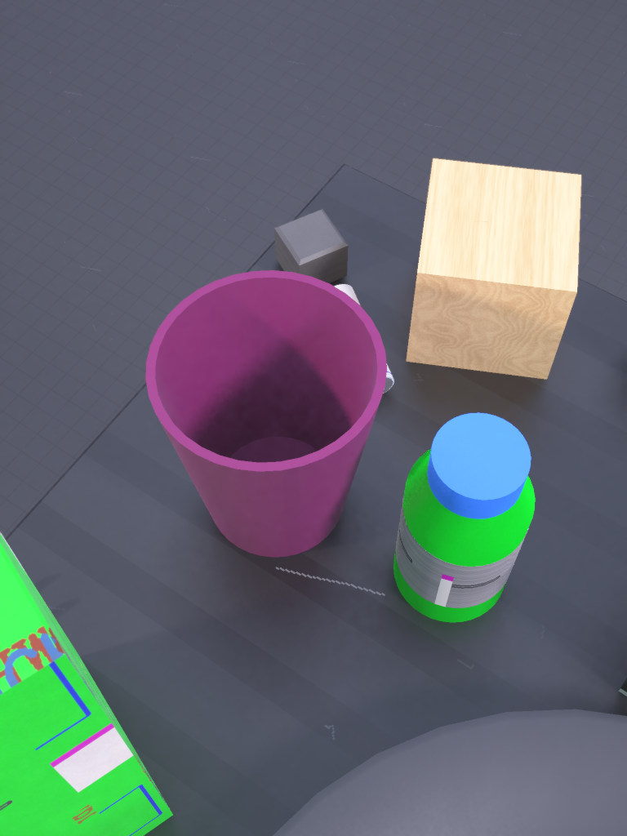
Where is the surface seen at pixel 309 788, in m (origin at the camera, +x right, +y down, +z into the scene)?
(-0.001, 0.124, 0.347)

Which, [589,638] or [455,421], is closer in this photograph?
[455,421]

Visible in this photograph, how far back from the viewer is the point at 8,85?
161.0 centimetres

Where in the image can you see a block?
(495, 268)

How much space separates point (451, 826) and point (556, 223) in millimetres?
221

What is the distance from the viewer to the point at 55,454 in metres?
1.272

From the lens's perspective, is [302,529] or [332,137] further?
[332,137]

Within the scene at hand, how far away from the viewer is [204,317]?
0.347 meters

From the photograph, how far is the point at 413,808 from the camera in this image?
0.326 meters

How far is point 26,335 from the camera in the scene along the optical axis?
4.475ft

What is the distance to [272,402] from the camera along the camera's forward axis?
1.297 ft

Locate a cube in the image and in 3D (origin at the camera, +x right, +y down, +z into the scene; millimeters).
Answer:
[312, 247], at (-1, -72, 437)

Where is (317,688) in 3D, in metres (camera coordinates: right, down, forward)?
(0.001, 0.095, 0.364)

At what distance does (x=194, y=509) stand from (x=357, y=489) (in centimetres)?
6.4

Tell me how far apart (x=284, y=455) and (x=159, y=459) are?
5.0 cm

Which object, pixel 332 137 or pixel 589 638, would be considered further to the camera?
pixel 332 137

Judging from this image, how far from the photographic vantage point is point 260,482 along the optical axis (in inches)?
12.38

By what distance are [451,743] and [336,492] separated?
3.51 inches

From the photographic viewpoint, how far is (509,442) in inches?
12.34
